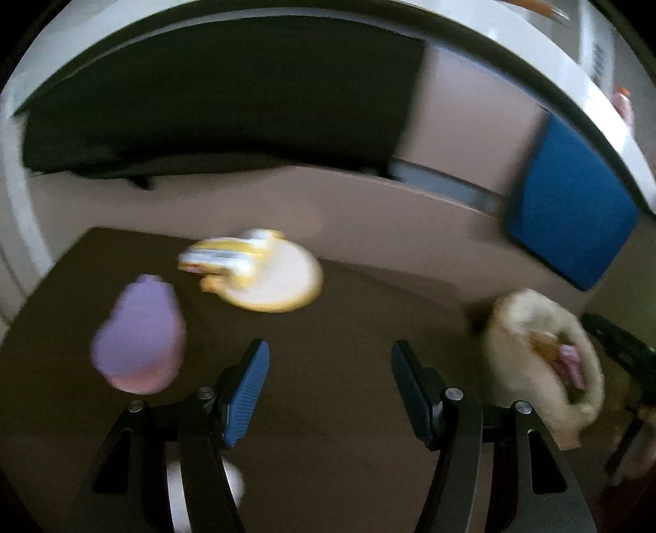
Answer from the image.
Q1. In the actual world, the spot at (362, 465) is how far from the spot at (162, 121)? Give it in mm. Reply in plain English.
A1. Straight-line distance, the spot at (362, 465) to the spot at (162, 121): 349 millimetres.

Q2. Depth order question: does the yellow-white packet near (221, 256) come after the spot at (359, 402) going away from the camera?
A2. yes

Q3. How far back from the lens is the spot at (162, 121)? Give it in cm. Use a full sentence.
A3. The range from the camera to the spot at (162, 121) is 17.8 centimetres.

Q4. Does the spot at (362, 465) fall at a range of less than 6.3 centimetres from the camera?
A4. no

